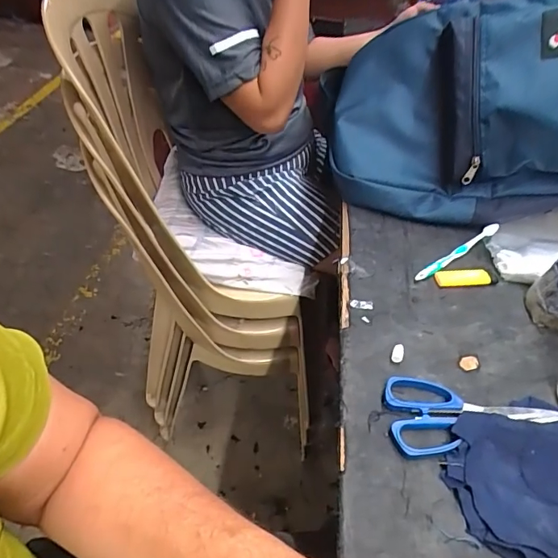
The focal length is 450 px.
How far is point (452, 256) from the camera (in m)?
0.621
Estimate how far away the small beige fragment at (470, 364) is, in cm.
50.2
